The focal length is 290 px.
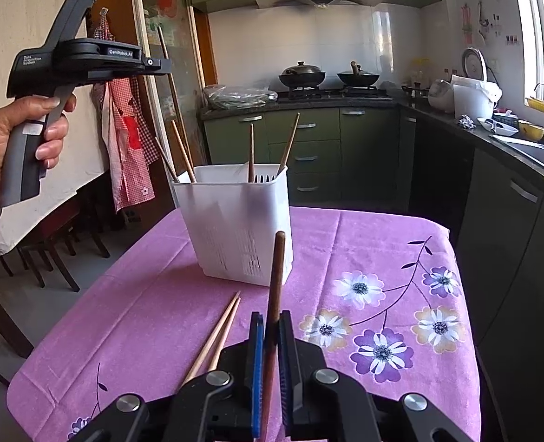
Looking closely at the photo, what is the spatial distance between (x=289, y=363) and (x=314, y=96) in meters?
1.940

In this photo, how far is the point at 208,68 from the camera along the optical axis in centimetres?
195.8

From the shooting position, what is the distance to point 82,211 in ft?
5.524

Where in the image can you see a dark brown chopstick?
(275, 282)

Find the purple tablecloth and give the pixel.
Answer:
[157,319]

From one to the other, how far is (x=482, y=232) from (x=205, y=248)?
0.981 metres

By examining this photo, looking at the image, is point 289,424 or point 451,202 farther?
point 451,202

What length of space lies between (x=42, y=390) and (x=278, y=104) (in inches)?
70.86

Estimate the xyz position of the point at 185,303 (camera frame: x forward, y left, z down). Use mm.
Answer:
(379, 123, 115)

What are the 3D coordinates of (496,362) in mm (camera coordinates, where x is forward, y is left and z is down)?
(663, -784, 454)

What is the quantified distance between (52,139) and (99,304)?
30.2 centimetres

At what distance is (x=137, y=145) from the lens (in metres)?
1.237

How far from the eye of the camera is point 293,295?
372mm

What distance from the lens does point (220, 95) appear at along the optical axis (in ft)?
5.738

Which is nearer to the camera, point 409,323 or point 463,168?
point 409,323

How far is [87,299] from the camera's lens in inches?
15.89

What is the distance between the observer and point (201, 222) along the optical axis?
368mm

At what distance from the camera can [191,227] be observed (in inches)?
15.01

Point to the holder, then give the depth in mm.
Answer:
[238,221], 345 mm

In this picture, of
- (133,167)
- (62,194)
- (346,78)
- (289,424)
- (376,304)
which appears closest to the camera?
(289,424)
